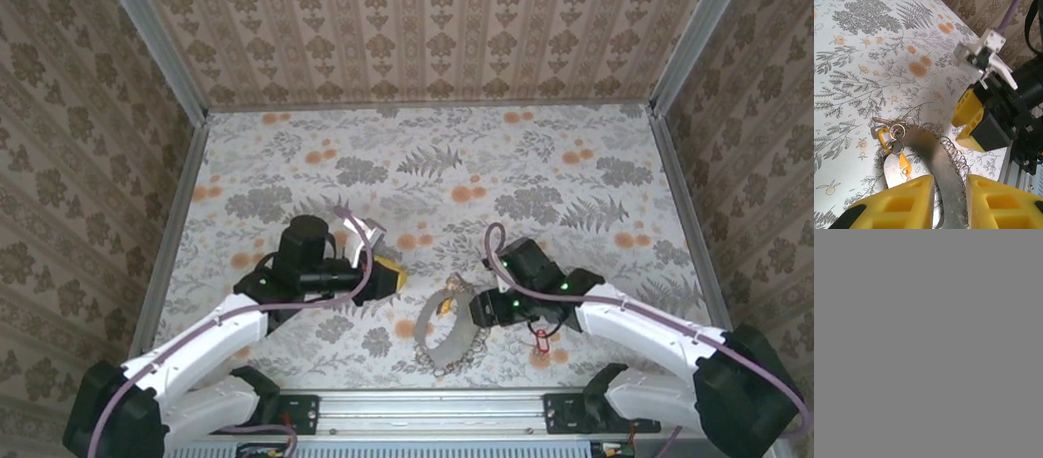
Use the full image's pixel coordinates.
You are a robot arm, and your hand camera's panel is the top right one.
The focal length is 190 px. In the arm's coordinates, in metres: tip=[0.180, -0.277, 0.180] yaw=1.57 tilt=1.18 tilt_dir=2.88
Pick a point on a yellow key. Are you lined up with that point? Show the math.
Yellow key: pixel (903, 163)
Going straight down, the gripper lands at: (870, 223)
Error right in the image ≈ 0.026 m
Error up in the image ≈ 0.074 m
Image right, in the arm's axes = (cos(yaw), sin(yaw)) = (cos(1.57), sin(1.57)) = (0.001, 1.000)
Image up, in the arm's axes = (-sin(yaw), cos(yaw)) = (-1.000, 0.001)
Move = error right × image right + error up × image up = 0.026 × (0.001, 1.000) + 0.074 × (-1.000, 0.001) = (-0.074, 0.026) m
Target = tip + move = (0.180, -0.277) + (-0.074, 0.026) = (0.106, -0.251) m
Length of the move = √((-0.074)² + 0.026²) = 0.078 m
Lined up (within 0.02 m)? 0.078 ≥ 0.02, so no
